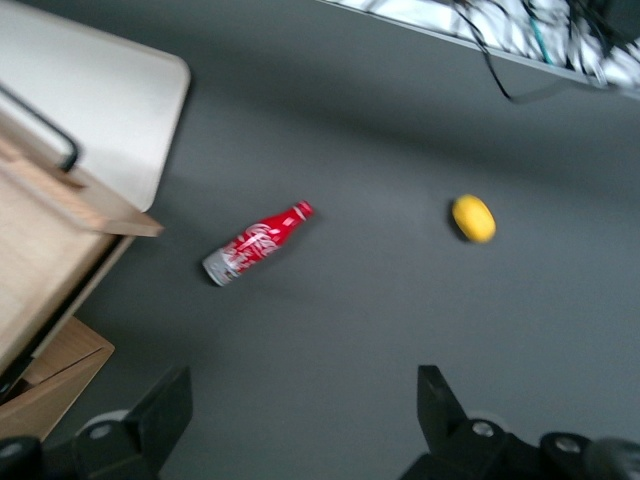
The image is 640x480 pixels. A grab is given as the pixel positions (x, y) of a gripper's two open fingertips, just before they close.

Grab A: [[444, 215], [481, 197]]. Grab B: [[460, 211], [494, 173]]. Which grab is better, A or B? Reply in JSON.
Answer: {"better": "A", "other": "finger_hits_object"}

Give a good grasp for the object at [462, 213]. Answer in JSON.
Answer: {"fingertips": [[460, 241], [479, 195]]}

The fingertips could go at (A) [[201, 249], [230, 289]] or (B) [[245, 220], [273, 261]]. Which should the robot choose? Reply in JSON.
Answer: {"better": "B", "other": "off_balance"}

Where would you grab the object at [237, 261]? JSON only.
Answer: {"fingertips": [[247, 222], [274, 258]]}

